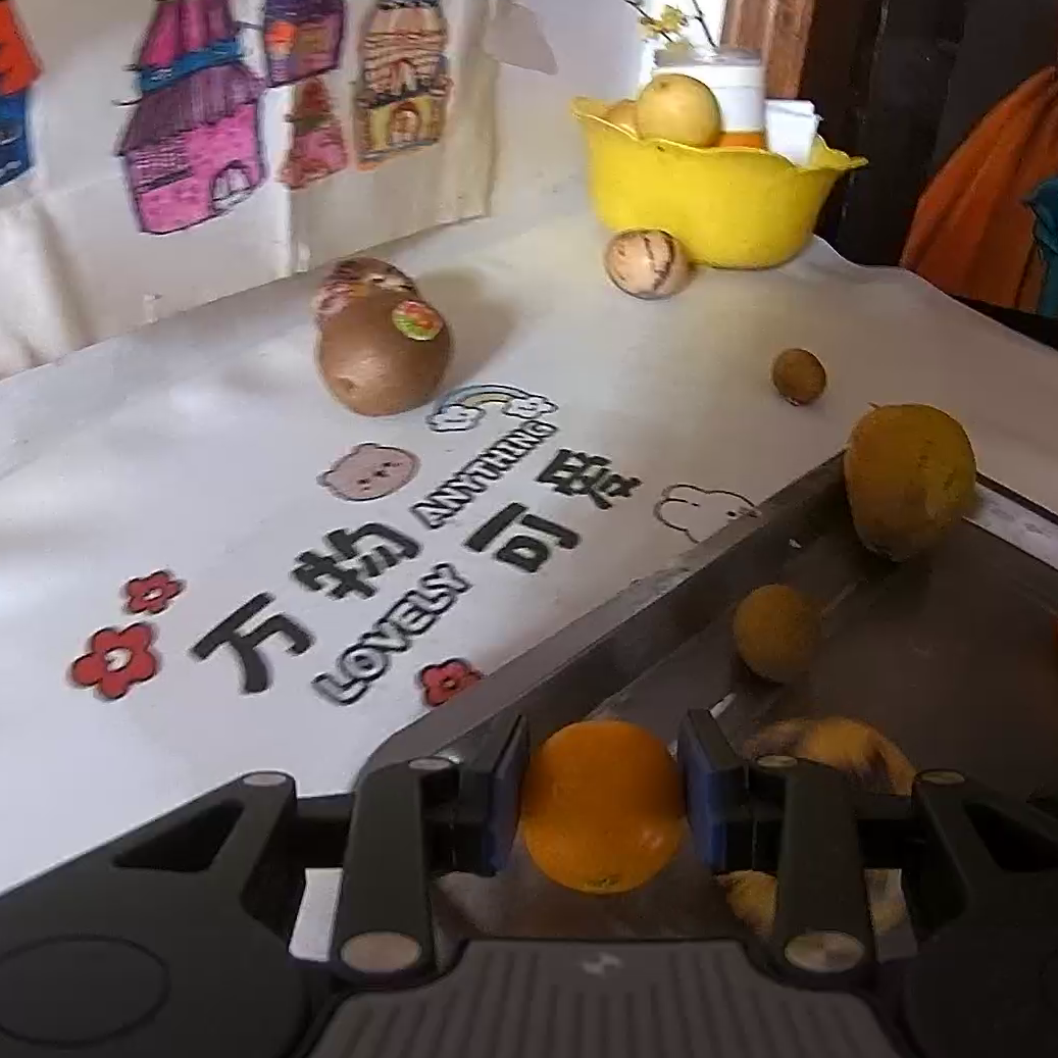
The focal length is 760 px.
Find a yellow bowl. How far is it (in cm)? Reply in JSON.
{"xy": [740, 207], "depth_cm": 46.2}
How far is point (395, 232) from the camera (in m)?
0.417
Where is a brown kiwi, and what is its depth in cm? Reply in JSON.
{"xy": [378, 368], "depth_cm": 28.9}
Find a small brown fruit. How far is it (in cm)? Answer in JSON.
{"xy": [774, 622], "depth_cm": 22.0}
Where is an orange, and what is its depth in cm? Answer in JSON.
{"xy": [604, 811], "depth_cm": 12.8}
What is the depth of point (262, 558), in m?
0.241
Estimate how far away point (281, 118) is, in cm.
29.9
